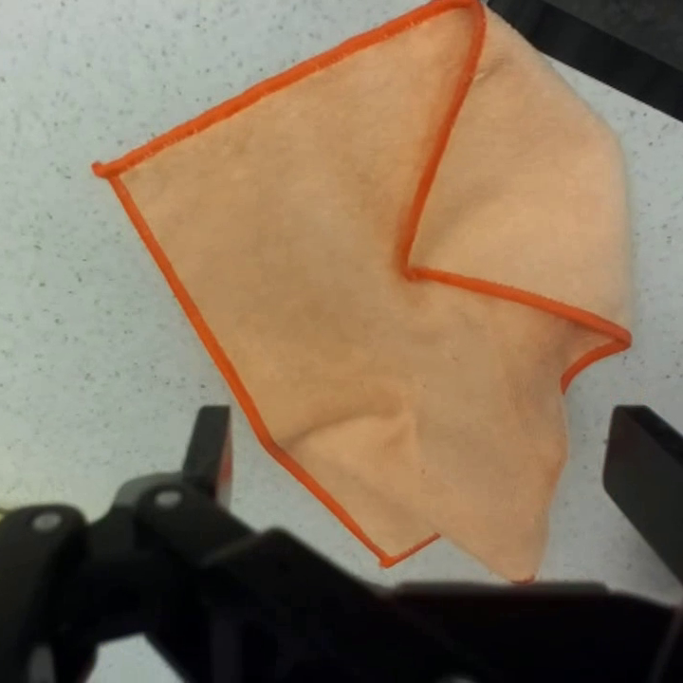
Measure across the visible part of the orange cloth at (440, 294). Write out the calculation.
Real size ~ 21.3 cm
Endpoints: (300, 64), (555, 482)
Size in the image = sqrt((555 - 300)**2 + (482 - 64)**2) = 490 px
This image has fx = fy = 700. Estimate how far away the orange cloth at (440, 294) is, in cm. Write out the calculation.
Distance = focal length * real size / size in the image = 700 * 21.3 / 490 = 30.4 cm
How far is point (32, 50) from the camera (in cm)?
27.2
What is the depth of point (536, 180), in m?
0.288
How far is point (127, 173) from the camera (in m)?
0.291
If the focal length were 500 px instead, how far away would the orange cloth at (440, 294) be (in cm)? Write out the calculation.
Distance = focal length * real size / size in the image = 500 * 21.3 / 490 = 21.7 cm
